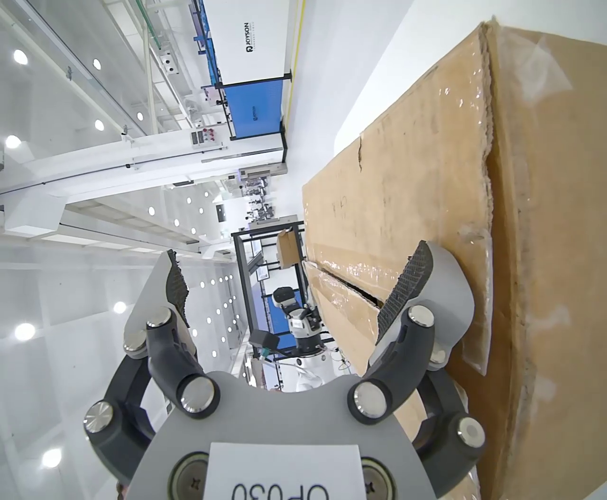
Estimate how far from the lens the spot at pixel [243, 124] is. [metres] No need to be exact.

4.4 m

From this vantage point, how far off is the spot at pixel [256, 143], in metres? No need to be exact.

4.7 m

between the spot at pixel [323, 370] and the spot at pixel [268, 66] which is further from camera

the spot at pixel [268, 66]

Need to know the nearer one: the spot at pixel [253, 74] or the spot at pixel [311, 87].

the spot at pixel [311, 87]

